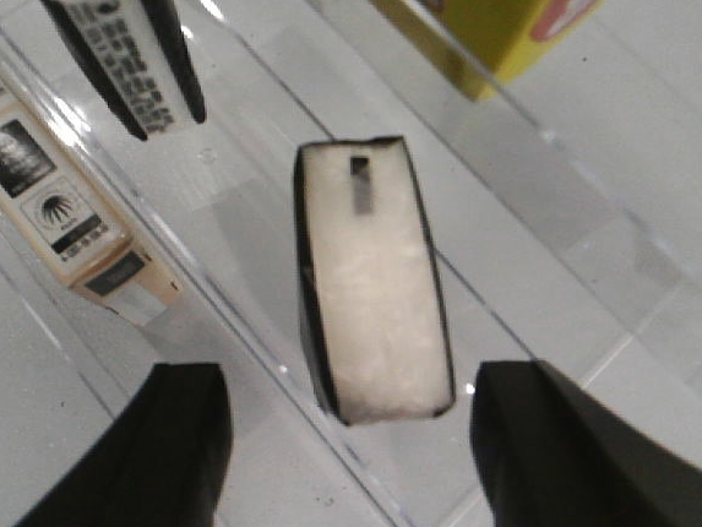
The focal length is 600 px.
- Looking at this photo, what's the depth of the surface at (27, 135)?
- The camera is 178 millimetres from the surface at (27, 135).
- Looking at this photo, what's the depth of the surface at (71, 343)?
- The camera is 249 millimetres from the surface at (71, 343).
- Looking at this photo, what's the depth of the surface at (494, 280)?
- The camera is 275 millimetres from the surface at (494, 280).
